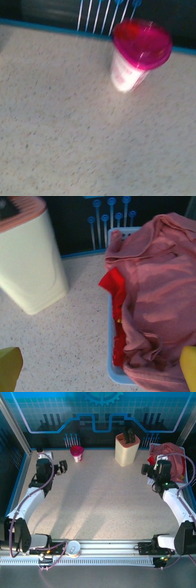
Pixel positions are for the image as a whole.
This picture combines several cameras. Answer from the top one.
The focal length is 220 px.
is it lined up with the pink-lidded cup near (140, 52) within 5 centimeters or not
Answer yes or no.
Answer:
No
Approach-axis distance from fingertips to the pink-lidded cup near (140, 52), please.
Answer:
Around 8.8 inches forward.
